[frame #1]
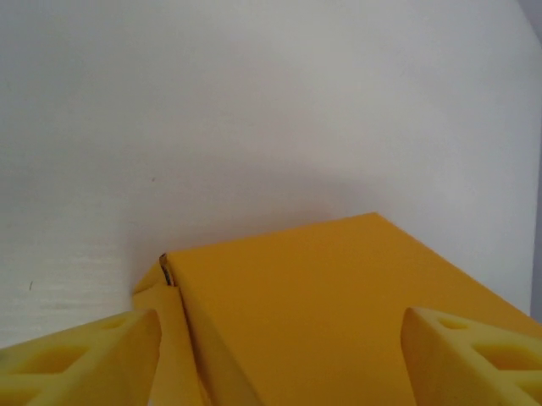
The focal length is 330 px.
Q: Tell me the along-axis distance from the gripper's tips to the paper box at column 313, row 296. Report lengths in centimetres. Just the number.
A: 3.3
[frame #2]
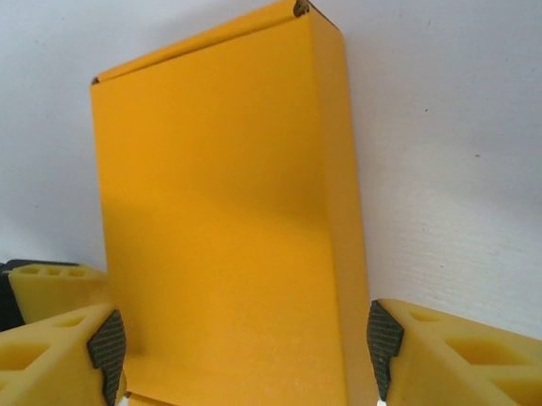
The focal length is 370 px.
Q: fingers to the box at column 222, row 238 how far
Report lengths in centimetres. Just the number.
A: 4.5
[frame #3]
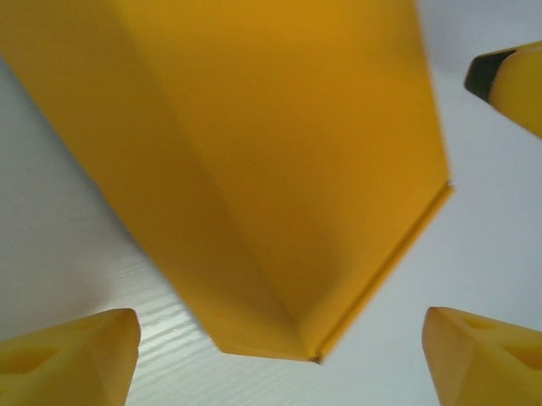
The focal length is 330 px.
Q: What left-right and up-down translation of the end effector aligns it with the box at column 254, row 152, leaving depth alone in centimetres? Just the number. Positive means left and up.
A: 0.5, 4.8
